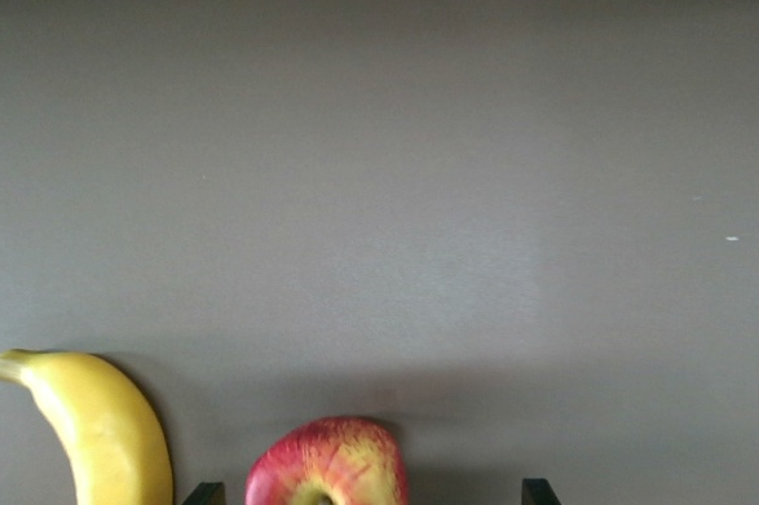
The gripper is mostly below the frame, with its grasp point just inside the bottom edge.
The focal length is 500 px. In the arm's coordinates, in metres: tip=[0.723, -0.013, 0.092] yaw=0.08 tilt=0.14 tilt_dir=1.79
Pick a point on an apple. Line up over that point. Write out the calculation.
Apple: at (329, 499)
Where the gripper would land: (390, 444)
Error right in the picture ≈ -0.026 m
Error up in the picture ≈ -0.020 m
Picture right, in the arm's axes = (cos(yaw), sin(yaw)) = (cos(0.08), sin(0.08)) = (0.997, 0.080)
Picture up, in the arm's axes = (-sin(yaw), cos(yaw)) = (-0.080, 0.997)
Move = error right × picture right + error up × picture up = -0.026 × (0.997, 0.080) + (-0.020) × (-0.080, 0.997) = (-0.024, -0.022) m
Goal = tip + move = (0.723, -0.013) + (-0.024, -0.022) = (0.699, -0.035) m
Distance to move = √((-0.024)² + (-0.022)²) = 0.033 m
Lined up already (within 0.02 m)? 0.033 ≥ 0.02, so no
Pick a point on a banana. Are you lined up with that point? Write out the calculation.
Banana: at (106, 453)
Where the gripper would land: (390, 444)
Error right in the picture ≈ -0.136 m
Error up in the picture ≈ -0.003 m
Picture right, in the arm's axes = (cos(yaw), sin(yaw)) = (cos(0.08), sin(0.08)) = (0.997, 0.080)
Picture up, in the arm's axes = (-sin(yaw), cos(yaw)) = (-0.080, 0.997)
Move = error right × picture right + error up × picture up = -0.136 × (0.997, 0.080) + (-0.003) × (-0.080, 0.997) = (-0.135, -0.014) m
Goal = tip + move = (0.723, -0.013) + (-0.135, -0.014) = (0.588, -0.027) m
Distance to move = √((-0.135)² + (-0.014)²) = 0.136 m
Lined up (within 0.02 m)? 0.136 ≥ 0.02, so no
